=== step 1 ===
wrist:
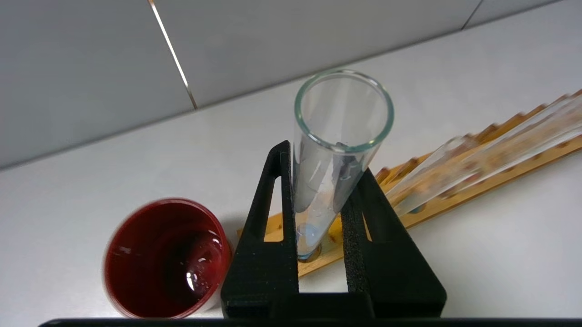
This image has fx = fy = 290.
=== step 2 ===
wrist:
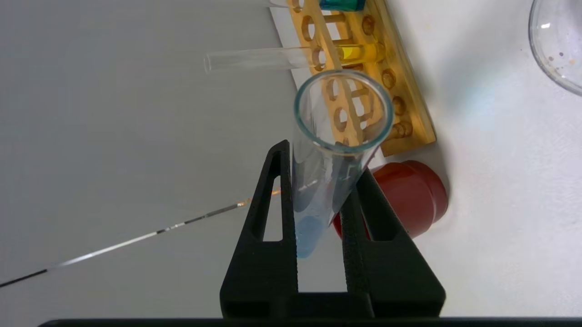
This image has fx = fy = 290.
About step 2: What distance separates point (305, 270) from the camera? About 44.2 cm from the camera.
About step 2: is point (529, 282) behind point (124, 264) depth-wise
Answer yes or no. no
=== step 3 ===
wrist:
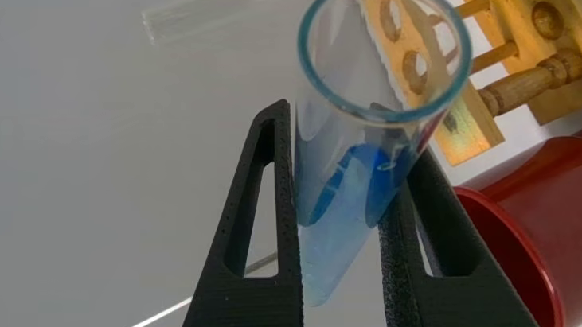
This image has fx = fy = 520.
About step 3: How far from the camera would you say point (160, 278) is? That's 40.2 cm.
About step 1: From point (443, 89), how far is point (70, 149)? ~45.9 cm
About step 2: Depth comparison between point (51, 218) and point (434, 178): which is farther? That would be point (51, 218).
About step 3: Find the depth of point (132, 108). Depth: 42.2 cm.
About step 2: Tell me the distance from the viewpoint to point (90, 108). About 38.2 cm.
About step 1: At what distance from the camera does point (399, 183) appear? Depth: 23.2 cm.
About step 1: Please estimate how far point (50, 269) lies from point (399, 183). Somewhere around 33.0 cm.
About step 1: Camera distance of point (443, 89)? Looks like 37.7 cm.
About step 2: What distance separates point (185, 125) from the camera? 41.8 cm, roughly.
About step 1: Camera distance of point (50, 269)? Depth: 27.7 cm.
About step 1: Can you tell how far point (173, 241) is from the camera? I'd estimate 26.7 cm.
